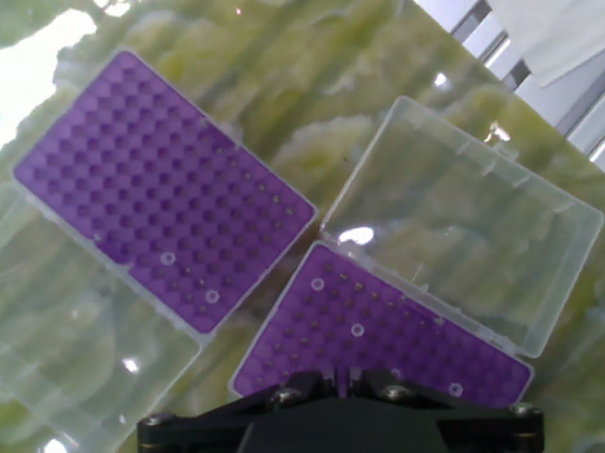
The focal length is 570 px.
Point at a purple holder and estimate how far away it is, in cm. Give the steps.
Location: (136, 170)
Endpoints: (68, 112), (262, 276)
Apparent size = sqrt((262 - 68)^2 + (276 - 112)^2) = 254 px
Real size ≈ 12.0 cm
Depth = focal length * real size / apparent size = 570 * 12.0 / 254 = 26.9 cm
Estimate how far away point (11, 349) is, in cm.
30.5
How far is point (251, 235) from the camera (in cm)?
27.1
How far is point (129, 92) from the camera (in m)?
0.270
